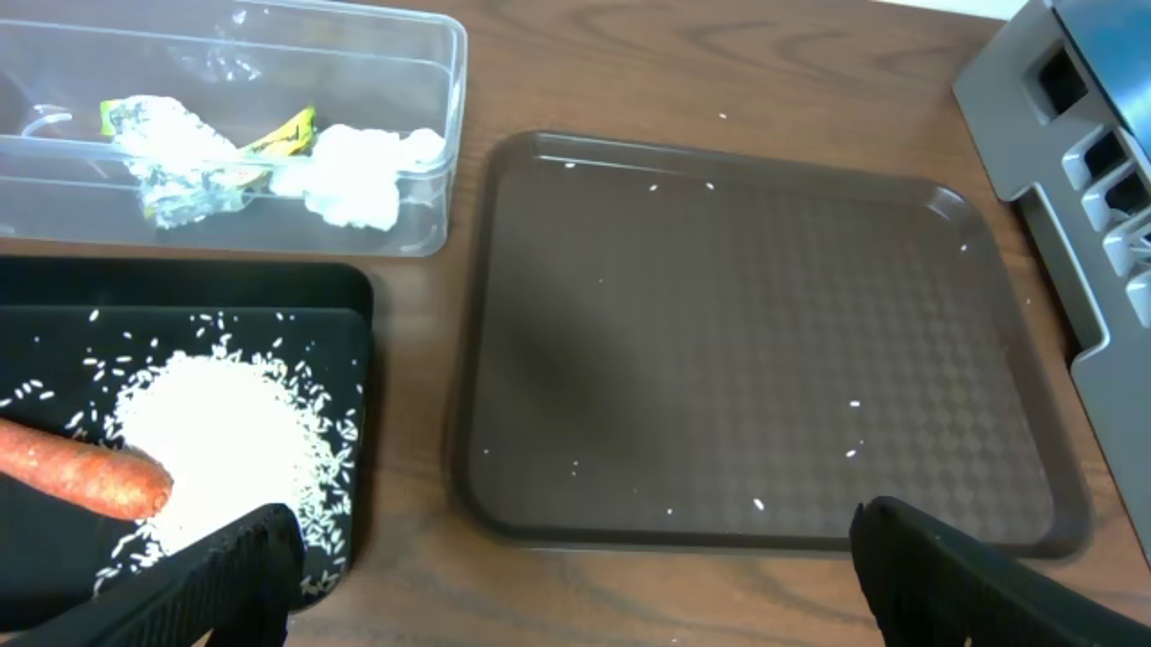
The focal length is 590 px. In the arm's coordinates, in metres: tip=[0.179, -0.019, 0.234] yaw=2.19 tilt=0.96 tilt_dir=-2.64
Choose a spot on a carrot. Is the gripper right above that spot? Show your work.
Carrot: pixel (110, 482)
Where the gripper would land: (500, 604)
Error right in the image ≈ -0.199 m
Error up in the image ≈ 0.052 m
Image right, in the arm's axes = (cos(yaw), sin(yaw)) = (cos(2.19), sin(2.19)) = (-0.580, 0.814)
Image up, in the arm's axes = (-sin(yaw), cos(yaw)) = (-0.814, -0.580)
Move = error right · image right + error up · image up = -0.199 · (-0.580, 0.814) + 0.052 · (-0.814, -0.580) = (0.073, -0.192) m
New position = tip + move = (0.179, -0.019) + (0.073, -0.192) = (0.252, -0.211) m
Distance to move = √(0.073² + (-0.192)²) = 0.205 m
Lined up (within 0.02 m)? 0.205 ≥ 0.02, so no
